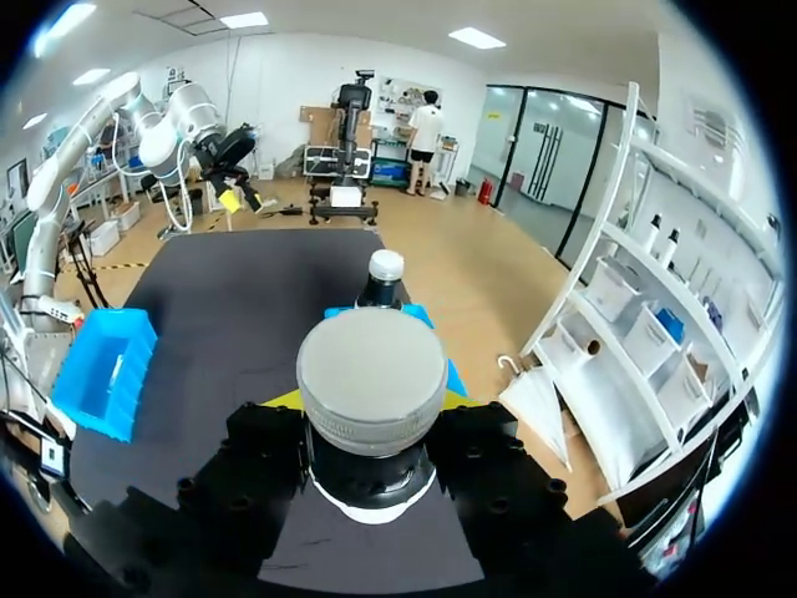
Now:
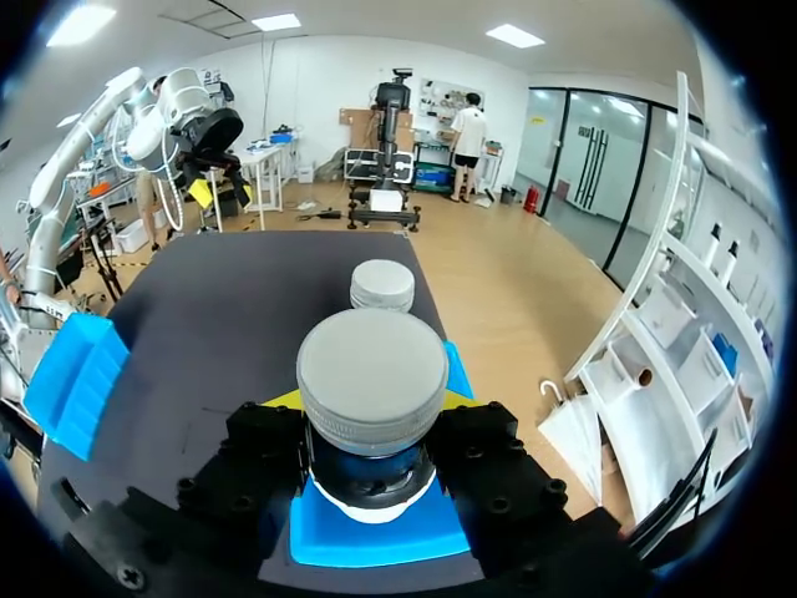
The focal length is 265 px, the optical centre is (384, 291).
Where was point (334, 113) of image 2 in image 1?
[295, 111]
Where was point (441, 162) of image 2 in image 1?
[397, 157]
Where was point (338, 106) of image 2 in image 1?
[299, 104]
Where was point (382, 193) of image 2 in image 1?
[342, 190]
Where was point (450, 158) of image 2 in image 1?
[406, 154]
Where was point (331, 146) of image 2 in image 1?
[291, 143]
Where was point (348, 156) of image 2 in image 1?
[307, 153]
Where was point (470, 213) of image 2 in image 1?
[425, 206]
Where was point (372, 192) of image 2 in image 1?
[333, 188]
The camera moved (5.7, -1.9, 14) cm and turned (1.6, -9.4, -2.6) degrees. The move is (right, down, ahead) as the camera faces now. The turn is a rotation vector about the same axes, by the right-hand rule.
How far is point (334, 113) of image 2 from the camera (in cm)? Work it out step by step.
Match in image 1: (295, 111)
Lens distortion: too large to triangulate
Depth by eye ≈ 324.5 cm
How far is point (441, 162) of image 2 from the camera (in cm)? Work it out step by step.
Match in image 1: (397, 157)
Lens distortion: too large to triangulate
Depth by eye ≈ 370.1 cm
